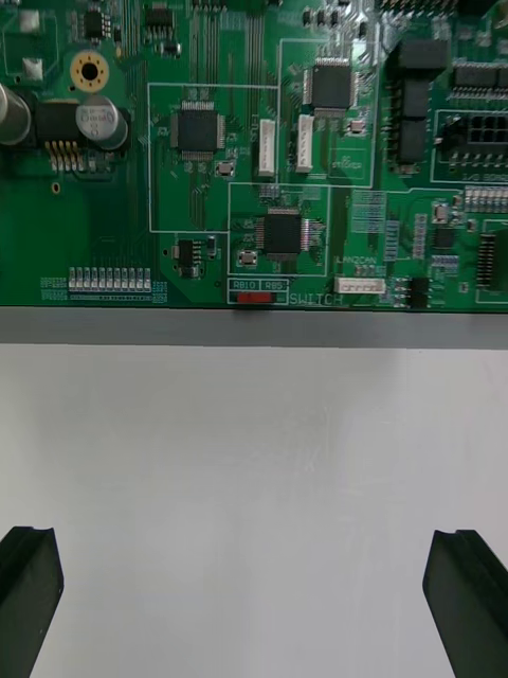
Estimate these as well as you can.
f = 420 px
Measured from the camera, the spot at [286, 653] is 27.3 centimetres away.
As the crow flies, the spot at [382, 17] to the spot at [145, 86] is 6.1 centimetres.
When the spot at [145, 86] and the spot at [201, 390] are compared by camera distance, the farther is the spot at [201, 390].
